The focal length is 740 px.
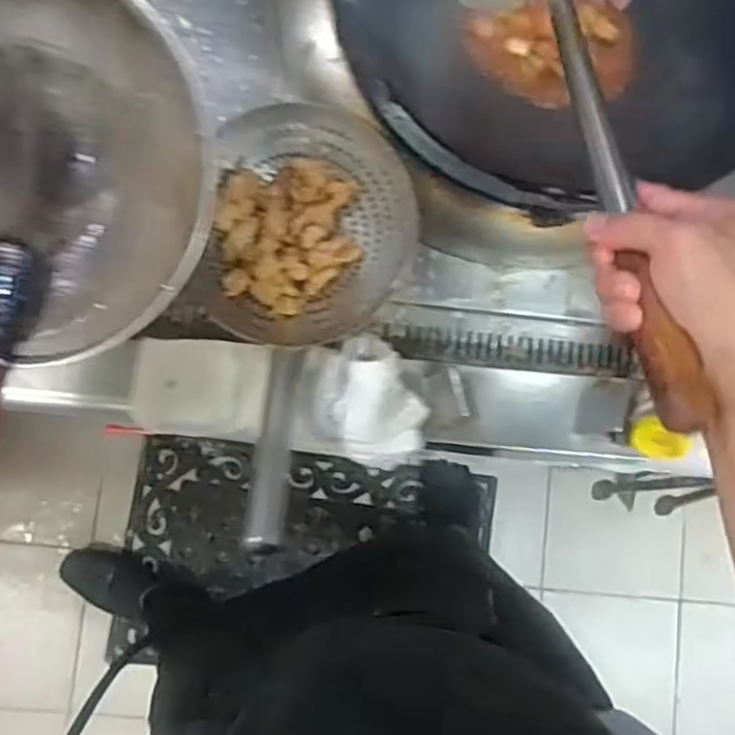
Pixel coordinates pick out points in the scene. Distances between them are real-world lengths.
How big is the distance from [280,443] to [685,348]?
1.267 ft

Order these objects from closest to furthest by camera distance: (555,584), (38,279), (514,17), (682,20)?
(38,279) → (682,20) → (514,17) → (555,584)

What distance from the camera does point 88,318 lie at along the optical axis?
1.867 feet

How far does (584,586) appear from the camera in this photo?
1.55 meters

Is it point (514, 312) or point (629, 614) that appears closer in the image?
point (514, 312)

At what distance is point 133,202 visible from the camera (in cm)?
57.6

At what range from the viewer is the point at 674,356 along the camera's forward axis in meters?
0.38

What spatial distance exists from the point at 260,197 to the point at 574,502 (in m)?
1.06

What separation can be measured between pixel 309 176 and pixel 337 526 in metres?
0.94

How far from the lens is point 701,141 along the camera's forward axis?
687mm

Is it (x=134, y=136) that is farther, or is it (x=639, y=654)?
(x=639, y=654)

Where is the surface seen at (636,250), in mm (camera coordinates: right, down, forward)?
(147, -64, 406)

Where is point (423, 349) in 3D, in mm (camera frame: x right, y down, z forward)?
(62, -20, 834)

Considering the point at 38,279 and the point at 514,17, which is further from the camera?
the point at 514,17

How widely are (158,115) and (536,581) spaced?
133.4cm

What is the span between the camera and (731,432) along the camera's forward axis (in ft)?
1.25

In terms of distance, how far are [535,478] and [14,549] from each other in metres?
1.07

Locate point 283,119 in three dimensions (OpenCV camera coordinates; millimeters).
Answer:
(-86, -256, 767)

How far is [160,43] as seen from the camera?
1.732 ft

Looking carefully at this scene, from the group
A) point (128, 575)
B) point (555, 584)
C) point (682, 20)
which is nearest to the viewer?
point (682, 20)

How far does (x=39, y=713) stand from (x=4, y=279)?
121.9 centimetres

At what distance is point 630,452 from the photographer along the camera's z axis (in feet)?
2.46

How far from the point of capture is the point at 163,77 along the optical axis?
53.6 cm
